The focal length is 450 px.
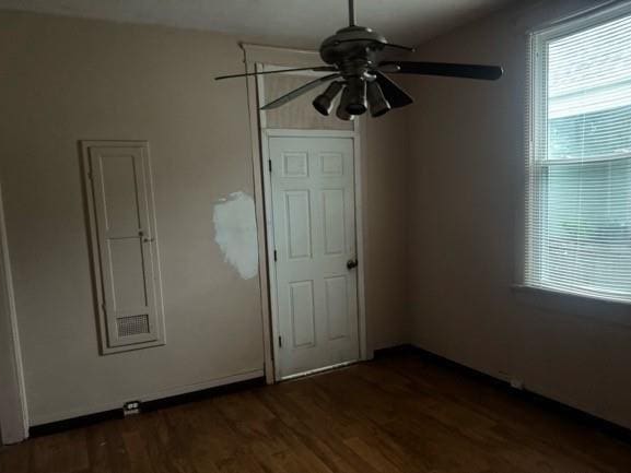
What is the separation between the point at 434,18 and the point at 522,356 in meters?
2.56

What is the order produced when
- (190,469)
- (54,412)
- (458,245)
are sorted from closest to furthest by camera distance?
1. (190,469)
2. (54,412)
3. (458,245)

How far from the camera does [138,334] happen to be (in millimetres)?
3253

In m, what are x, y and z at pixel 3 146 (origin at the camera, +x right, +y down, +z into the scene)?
(-2.00, -0.58, 2.86)

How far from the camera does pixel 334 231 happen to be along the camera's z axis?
395 centimetres

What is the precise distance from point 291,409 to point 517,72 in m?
2.88

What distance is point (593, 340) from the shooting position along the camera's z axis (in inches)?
109

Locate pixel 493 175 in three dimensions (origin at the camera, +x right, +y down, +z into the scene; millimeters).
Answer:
(1335, -459, 3335)

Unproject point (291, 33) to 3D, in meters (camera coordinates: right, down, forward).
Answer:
(-0.18, -1.56, 3.42)

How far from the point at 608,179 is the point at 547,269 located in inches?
27.4

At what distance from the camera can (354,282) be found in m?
4.09

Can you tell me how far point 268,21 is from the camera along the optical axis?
10.4 feet

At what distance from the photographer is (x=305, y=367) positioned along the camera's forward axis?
3895 mm

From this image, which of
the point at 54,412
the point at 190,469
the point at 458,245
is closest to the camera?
the point at 190,469

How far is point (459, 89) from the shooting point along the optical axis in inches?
140

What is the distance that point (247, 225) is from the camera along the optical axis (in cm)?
358

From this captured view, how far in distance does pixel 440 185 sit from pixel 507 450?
2.11m

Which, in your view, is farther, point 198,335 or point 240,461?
point 198,335

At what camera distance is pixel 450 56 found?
3626mm

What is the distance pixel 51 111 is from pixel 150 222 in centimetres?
95

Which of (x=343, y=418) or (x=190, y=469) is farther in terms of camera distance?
(x=343, y=418)

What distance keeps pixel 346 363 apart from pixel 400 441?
4.36ft
